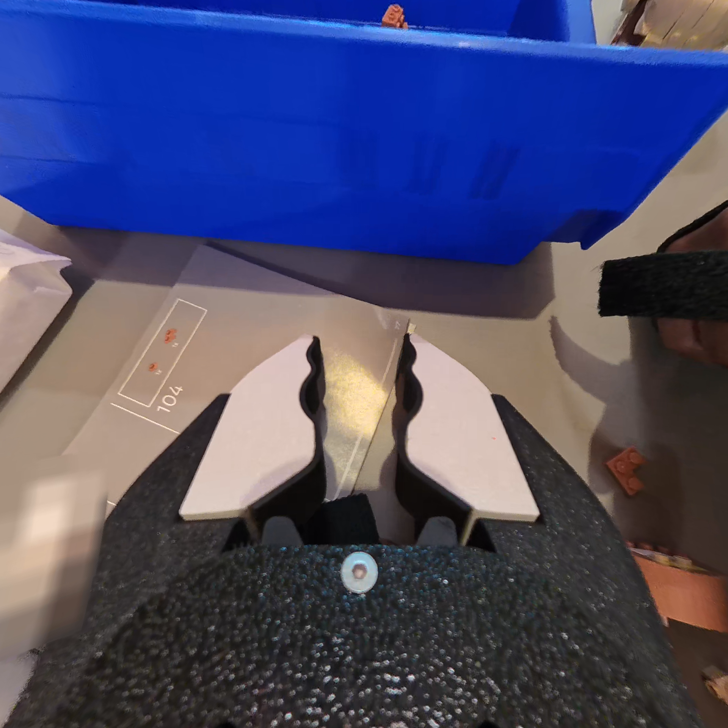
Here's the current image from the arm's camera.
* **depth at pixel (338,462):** 14.0 cm
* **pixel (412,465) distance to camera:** 7.1 cm
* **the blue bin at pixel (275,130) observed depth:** 9.8 cm
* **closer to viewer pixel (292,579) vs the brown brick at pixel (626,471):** pixel (292,579)
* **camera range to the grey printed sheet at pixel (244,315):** 15.9 cm
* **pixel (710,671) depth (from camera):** 12.1 cm
